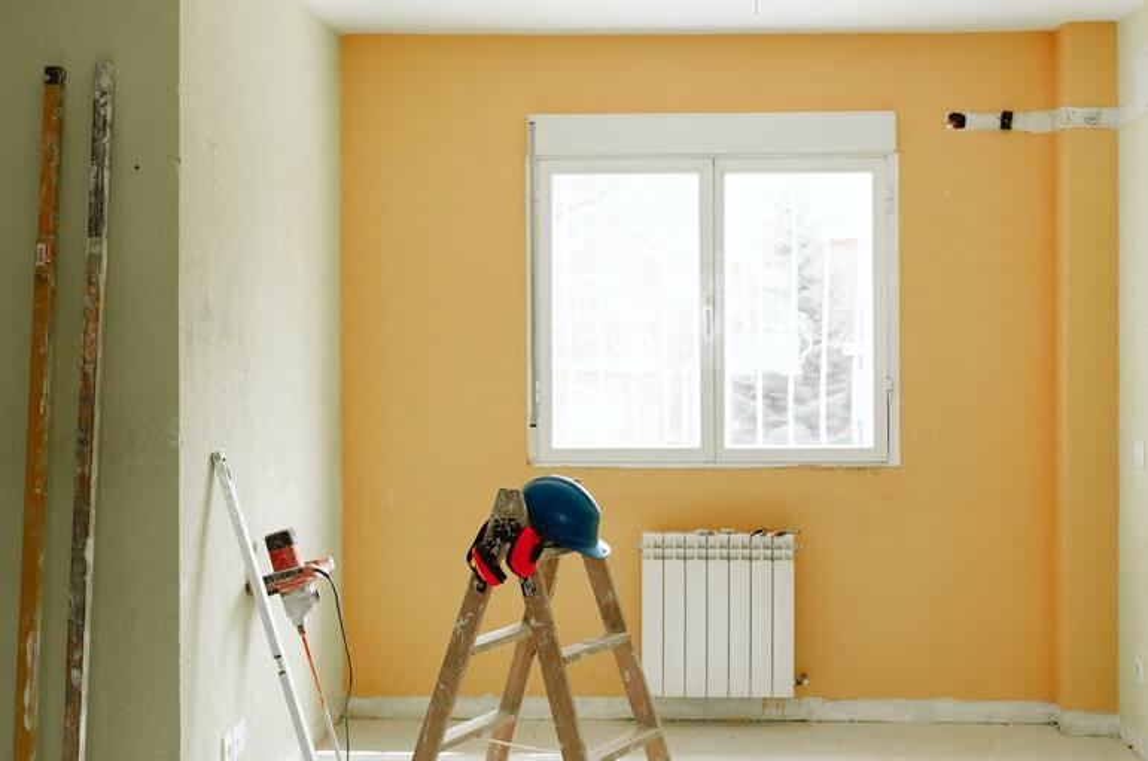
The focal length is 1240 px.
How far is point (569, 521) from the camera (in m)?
3.094
